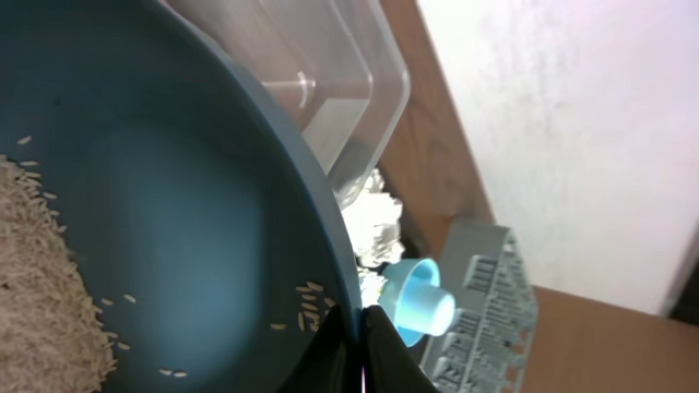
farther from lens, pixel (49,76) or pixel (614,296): pixel (614,296)
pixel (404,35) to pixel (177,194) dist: 40.6 cm
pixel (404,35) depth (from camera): 44.6 cm
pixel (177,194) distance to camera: 11.8 cm
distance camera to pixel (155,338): 13.6 cm
